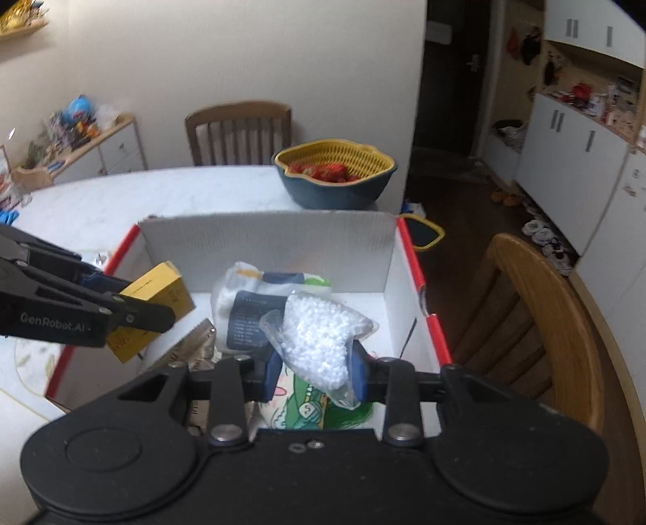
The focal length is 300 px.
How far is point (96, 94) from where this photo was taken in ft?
3.226

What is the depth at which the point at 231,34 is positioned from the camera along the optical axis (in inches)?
35.12

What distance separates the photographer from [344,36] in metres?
0.905

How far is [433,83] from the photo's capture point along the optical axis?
221.7cm

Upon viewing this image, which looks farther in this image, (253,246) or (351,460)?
(253,246)

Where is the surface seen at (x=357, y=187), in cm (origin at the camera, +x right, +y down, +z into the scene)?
(5.9, -12.4, 41.2)

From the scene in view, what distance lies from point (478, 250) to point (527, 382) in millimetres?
1435

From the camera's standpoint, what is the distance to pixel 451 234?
1751 millimetres

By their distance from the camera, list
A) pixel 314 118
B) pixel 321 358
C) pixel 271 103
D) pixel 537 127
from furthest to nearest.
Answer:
pixel 537 127
pixel 314 118
pixel 271 103
pixel 321 358

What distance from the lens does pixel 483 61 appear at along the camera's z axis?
1982mm

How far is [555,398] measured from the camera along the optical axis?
0.273 meters

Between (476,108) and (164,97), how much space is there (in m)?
2.741

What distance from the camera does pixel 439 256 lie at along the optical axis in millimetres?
1592

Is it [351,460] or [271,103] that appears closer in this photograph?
[351,460]

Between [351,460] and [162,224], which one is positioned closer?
[351,460]

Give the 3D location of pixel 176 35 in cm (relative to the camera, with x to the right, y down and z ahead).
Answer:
(-58.7, -101.4, 86.0)

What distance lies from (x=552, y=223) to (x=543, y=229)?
0.159 meters

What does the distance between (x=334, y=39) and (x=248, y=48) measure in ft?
1.140

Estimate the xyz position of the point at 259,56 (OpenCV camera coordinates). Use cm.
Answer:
(-23.1, -89.0, 96.9)

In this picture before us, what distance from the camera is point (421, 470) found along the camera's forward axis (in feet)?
0.149

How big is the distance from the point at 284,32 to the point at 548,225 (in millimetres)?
2083

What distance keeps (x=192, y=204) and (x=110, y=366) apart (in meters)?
0.367

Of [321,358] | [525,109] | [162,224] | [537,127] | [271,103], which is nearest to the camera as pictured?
[321,358]
